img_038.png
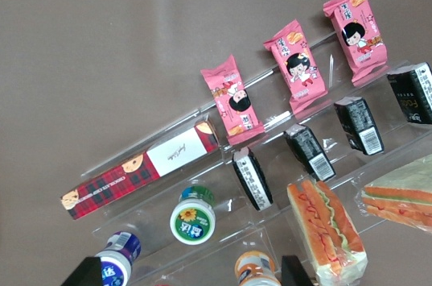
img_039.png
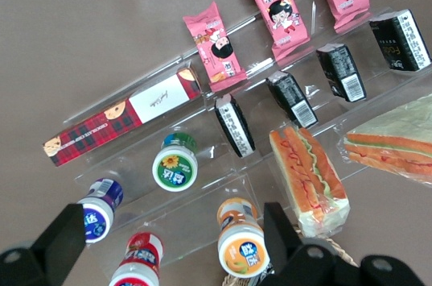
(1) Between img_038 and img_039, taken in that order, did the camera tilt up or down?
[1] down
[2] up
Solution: [1]
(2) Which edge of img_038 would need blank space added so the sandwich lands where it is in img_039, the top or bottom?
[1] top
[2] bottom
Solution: [2]
